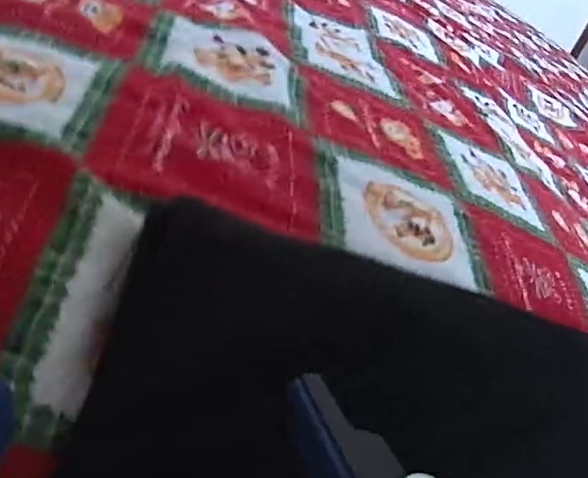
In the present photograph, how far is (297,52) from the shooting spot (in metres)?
0.355

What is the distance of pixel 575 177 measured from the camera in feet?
1.725

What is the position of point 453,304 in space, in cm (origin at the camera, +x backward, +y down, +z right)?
(-17.9, 2.2, 5.6)

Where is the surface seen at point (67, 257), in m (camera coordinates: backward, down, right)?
(-0.149, 0.006, -0.068)

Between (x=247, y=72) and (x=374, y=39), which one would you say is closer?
(x=247, y=72)

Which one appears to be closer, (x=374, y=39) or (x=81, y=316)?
(x=81, y=316)

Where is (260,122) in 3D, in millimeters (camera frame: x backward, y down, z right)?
(-253, -56, -15)

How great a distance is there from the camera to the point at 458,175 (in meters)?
0.323

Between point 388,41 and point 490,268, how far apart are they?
12.23 inches

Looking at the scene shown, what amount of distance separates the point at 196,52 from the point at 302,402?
0.742 feet

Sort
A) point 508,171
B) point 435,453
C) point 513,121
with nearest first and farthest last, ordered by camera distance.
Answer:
1. point 435,453
2. point 508,171
3. point 513,121

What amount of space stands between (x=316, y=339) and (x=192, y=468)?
0.049m

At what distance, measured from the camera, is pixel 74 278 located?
0.146m

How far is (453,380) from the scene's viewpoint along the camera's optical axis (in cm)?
16.5

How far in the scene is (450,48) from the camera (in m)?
0.591

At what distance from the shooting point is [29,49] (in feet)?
0.690

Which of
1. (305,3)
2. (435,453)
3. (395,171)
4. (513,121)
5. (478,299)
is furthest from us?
(513,121)

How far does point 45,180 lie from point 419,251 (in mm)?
162

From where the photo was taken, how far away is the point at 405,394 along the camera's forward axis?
15.4 centimetres

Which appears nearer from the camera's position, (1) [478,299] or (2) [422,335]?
(2) [422,335]

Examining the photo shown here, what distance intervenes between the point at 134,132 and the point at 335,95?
0.157 meters

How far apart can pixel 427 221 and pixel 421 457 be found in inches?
5.39

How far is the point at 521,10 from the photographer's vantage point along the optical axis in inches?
90.67
